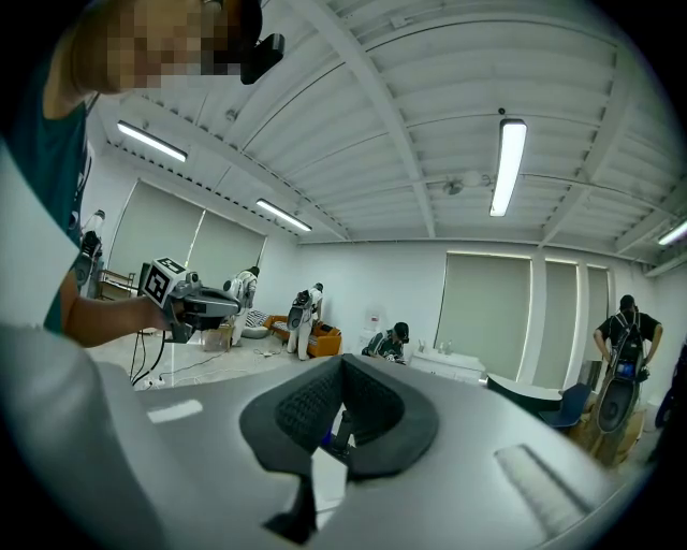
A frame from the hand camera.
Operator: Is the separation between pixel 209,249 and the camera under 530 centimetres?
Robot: Yes
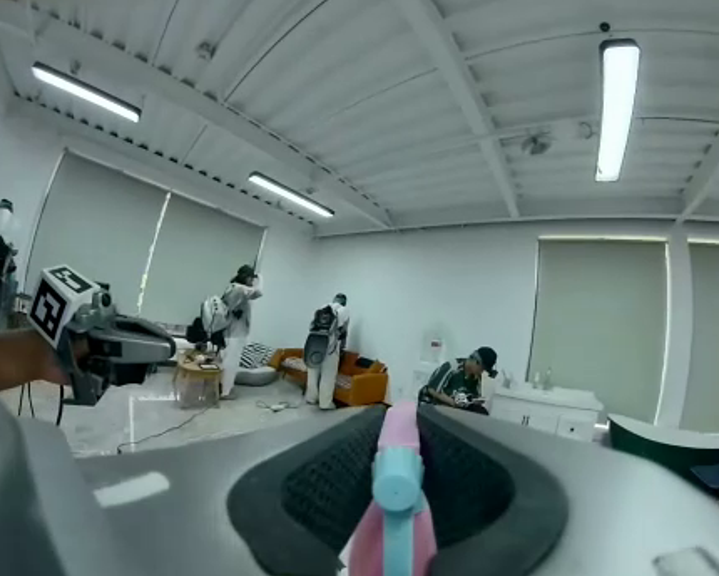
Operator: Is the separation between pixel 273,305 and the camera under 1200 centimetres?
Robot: Yes
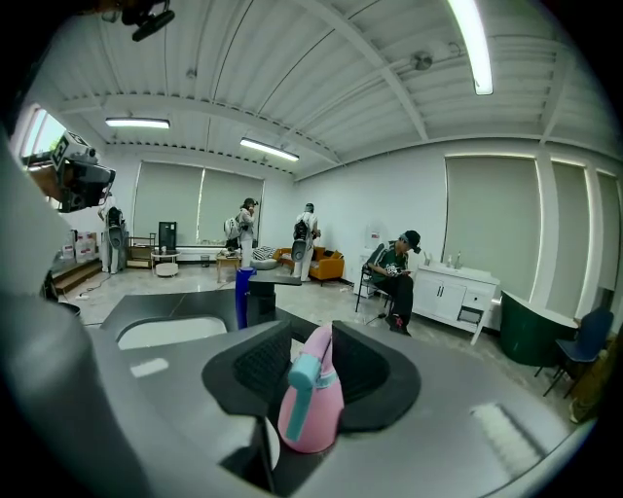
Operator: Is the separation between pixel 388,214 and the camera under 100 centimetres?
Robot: No
